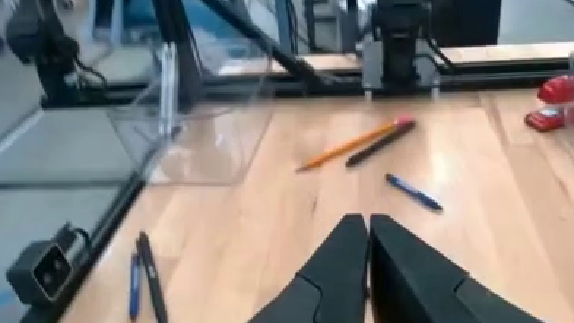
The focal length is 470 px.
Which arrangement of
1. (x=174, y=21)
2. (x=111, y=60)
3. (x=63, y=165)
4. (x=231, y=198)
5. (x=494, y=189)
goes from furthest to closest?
1. (x=111, y=60)
2. (x=63, y=165)
3. (x=174, y=21)
4. (x=231, y=198)
5. (x=494, y=189)

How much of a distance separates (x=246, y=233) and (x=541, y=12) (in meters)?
3.515

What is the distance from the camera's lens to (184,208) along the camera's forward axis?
590 mm

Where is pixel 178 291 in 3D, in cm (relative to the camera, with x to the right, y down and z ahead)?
(-10.6, 12.8, 47.8)

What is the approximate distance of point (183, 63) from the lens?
0.786 metres

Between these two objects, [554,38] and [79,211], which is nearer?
[79,211]

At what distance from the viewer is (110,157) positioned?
2339 millimetres

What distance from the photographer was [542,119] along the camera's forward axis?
2.066 ft

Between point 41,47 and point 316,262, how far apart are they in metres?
0.846

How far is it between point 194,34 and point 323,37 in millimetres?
2247

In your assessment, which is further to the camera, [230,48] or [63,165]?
[63,165]

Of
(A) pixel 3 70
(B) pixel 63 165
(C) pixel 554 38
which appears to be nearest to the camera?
(B) pixel 63 165

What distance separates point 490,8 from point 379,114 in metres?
1.880

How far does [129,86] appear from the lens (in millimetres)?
890

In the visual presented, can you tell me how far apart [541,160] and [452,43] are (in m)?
1.915

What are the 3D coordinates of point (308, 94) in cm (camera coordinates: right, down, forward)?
(3.8, -11.3, 79.6)

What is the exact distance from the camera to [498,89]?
738 mm

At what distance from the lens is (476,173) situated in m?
0.569

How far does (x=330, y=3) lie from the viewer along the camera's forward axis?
3.514 metres

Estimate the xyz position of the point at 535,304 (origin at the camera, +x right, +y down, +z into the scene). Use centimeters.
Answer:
(21.9, 12.6, 40.3)

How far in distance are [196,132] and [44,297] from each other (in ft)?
0.819

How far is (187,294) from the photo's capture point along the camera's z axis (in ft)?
1.551

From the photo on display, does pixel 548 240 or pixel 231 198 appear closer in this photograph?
pixel 548 240
